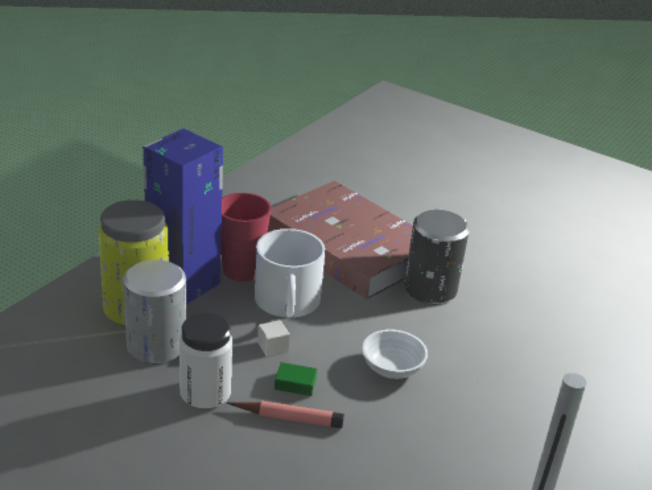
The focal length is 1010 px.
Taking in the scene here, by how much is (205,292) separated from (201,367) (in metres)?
0.241

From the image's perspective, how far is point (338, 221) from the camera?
146.8cm

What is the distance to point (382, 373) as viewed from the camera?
1.222m

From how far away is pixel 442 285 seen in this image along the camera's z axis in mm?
1358

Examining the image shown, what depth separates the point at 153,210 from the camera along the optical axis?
125.0 centimetres

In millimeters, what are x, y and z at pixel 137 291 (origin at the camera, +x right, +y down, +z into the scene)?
(-220, 54, 1172)

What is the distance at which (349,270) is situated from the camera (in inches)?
54.34

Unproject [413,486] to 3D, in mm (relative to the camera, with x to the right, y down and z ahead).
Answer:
(95, 263, 1098)

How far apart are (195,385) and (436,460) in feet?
0.933

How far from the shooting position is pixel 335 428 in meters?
1.163

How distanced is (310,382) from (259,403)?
72mm

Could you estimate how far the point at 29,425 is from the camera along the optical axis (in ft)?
3.692

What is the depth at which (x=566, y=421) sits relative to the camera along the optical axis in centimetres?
84.4

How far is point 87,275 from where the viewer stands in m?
1.371

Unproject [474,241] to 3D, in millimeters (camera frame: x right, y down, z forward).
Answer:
(221, -6, 1518)
